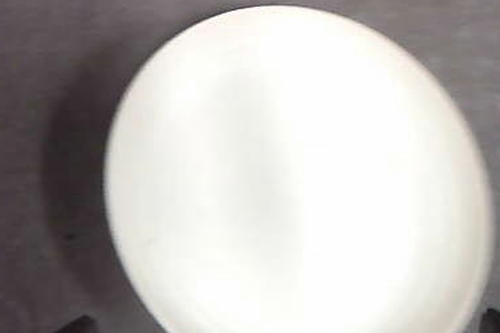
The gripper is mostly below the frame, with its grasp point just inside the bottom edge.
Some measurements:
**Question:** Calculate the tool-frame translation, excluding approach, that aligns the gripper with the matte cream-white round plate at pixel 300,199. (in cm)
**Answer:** Right 0.4 cm / down 5.0 cm.

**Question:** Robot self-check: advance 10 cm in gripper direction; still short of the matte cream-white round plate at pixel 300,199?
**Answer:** Yes.

